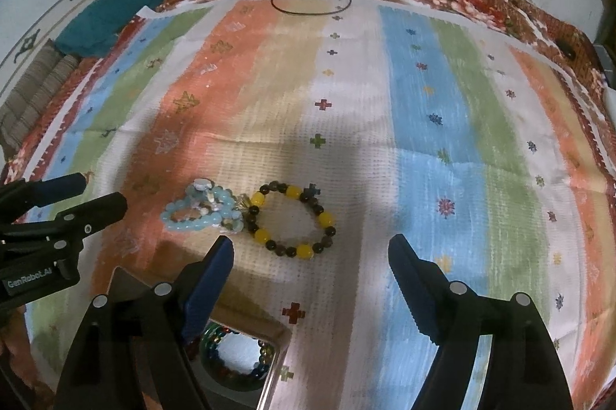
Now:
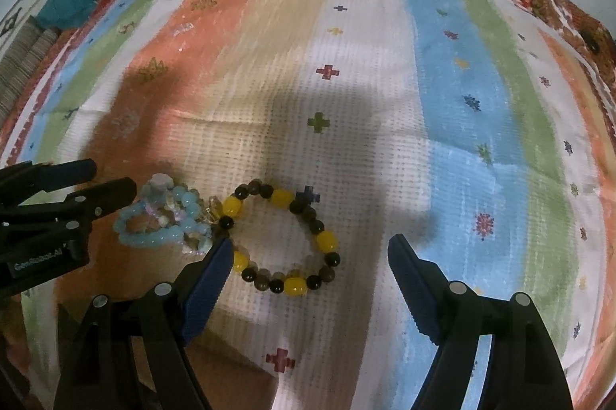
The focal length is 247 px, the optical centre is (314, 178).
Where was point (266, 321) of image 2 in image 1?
[283, 280]
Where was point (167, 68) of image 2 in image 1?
[198, 100]
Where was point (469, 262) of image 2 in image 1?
[435, 234]
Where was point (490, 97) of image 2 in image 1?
[451, 113]
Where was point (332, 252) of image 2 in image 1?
[330, 226]
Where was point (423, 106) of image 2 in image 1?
[394, 125]
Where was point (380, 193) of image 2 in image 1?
[363, 186]
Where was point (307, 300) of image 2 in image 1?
[313, 262]
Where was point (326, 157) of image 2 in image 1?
[324, 164]
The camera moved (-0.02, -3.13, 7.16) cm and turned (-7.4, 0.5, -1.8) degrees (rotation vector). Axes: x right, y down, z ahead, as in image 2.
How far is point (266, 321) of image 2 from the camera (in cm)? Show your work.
Match in image 1: (283, 280)
Lens distortion: too large to triangulate
Depth by eye ≈ 13.7 cm
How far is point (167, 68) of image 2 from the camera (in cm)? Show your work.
Match in image 1: (198, 100)
Lens distortion: too large to triangulate
Depth by eye ≈ 20.7 cm
